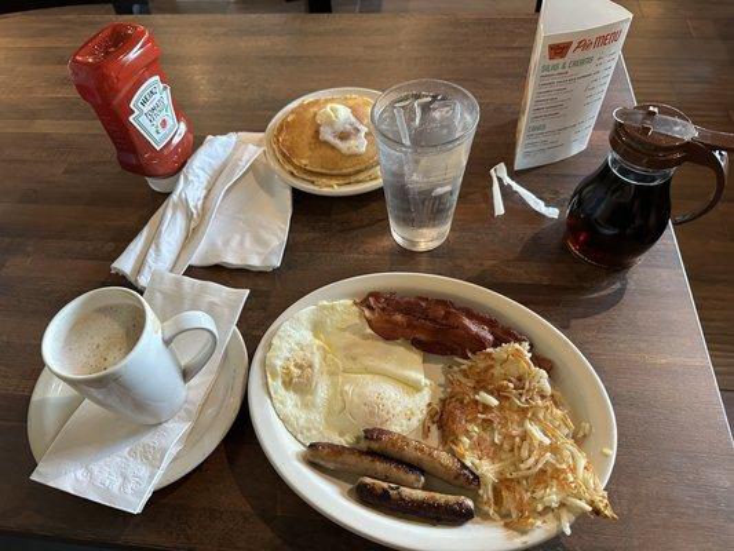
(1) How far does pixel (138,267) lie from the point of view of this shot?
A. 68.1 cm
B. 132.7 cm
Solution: A.
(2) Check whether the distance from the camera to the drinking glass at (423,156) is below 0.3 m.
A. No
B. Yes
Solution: A.
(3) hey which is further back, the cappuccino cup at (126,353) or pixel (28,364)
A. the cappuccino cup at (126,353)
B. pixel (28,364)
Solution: B.
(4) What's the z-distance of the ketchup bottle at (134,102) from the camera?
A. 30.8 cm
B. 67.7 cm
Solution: B.
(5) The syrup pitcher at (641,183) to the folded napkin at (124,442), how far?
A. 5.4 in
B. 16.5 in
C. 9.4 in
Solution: B.
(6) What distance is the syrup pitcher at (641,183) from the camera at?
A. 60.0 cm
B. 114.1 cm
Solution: A.
